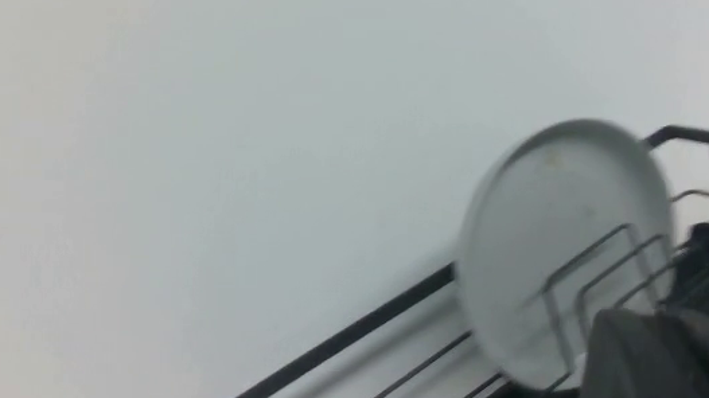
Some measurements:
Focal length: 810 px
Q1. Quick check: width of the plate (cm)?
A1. Approximately 17.5 centimeters

